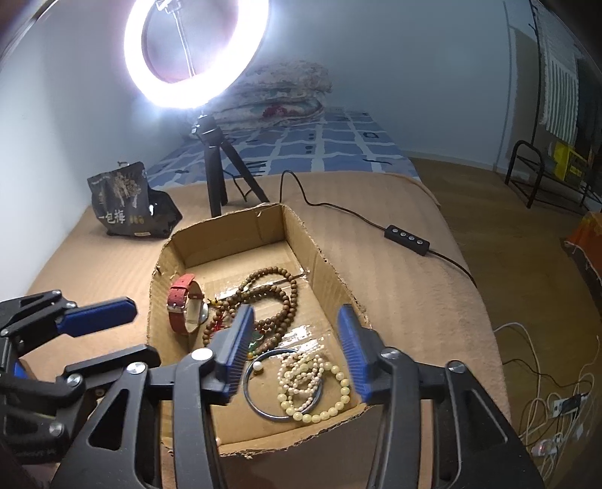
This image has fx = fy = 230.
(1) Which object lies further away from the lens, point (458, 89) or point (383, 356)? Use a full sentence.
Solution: Checking point (458, 89) against point (383, 356), the farther from the camera turns out to be point (458, 89).
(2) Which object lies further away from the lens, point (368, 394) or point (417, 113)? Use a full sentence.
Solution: Checking point (368, 394) against point (417, 113), the farther from the camera turns out to be point (417, 113).
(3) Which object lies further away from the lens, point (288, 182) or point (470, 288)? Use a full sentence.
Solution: Checking point (288, 182) against point (470, 288), the farther from the camera turns out to be point (288, 182).
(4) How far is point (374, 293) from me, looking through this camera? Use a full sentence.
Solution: Looking through the camera, point (374, 293) is about 25.3 cm away.
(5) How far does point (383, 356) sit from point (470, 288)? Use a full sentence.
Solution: The segment joining point (470, 288) and point (383, 356) has a length of 25.9 cm.
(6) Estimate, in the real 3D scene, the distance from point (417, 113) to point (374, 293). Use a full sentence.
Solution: Measured point to point, point (417, 113) and point (374, 293) are 153.4 cm apart.
